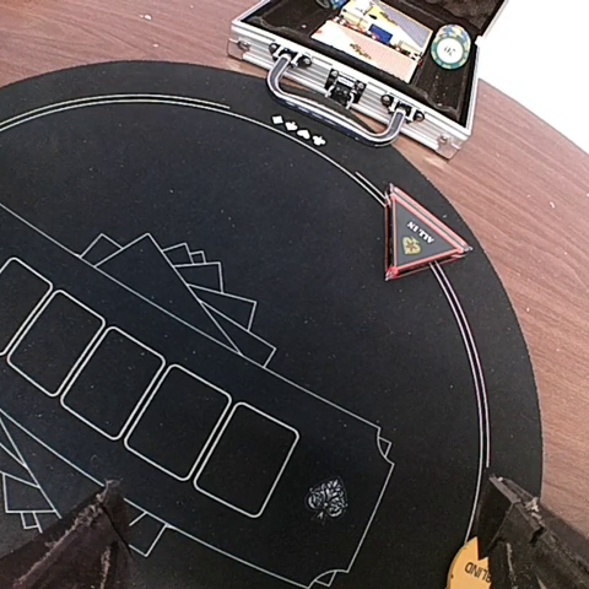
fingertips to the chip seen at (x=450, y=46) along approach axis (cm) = 37
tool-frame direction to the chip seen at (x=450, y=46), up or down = up
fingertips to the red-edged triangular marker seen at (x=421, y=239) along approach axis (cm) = 18
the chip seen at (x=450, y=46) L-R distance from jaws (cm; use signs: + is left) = -15
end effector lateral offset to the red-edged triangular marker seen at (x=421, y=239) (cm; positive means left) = -7
